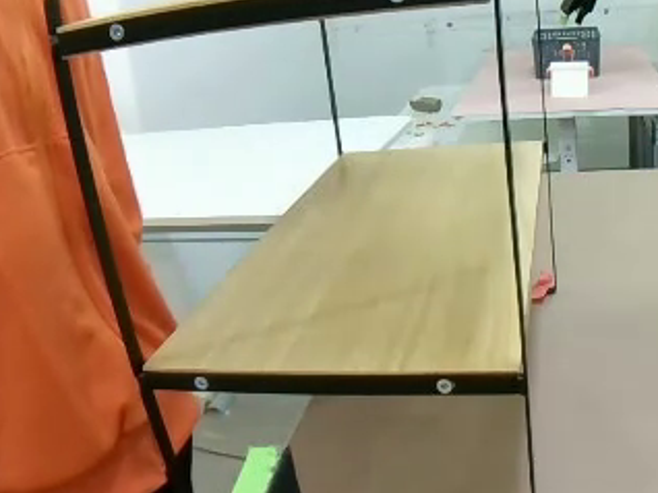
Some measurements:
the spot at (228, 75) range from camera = 95.5 in
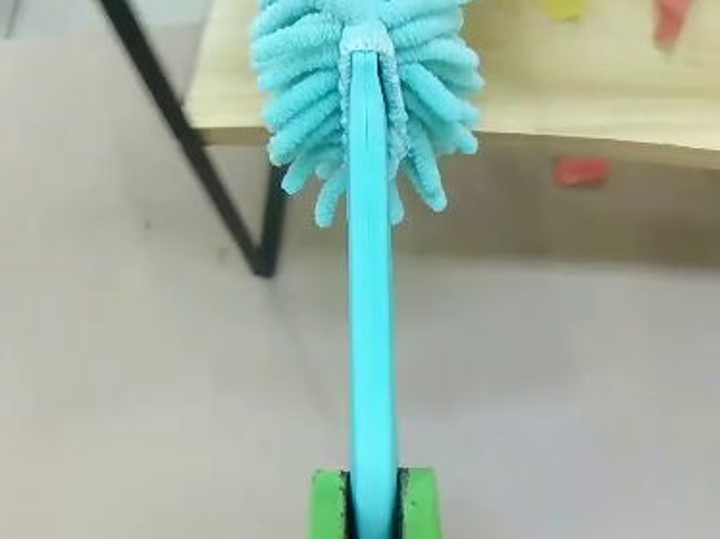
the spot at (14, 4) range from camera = 67.4 in
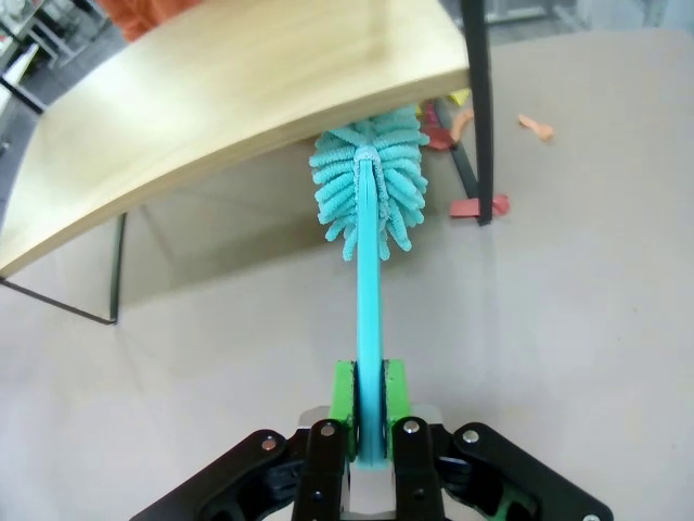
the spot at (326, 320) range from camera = 12.5 in
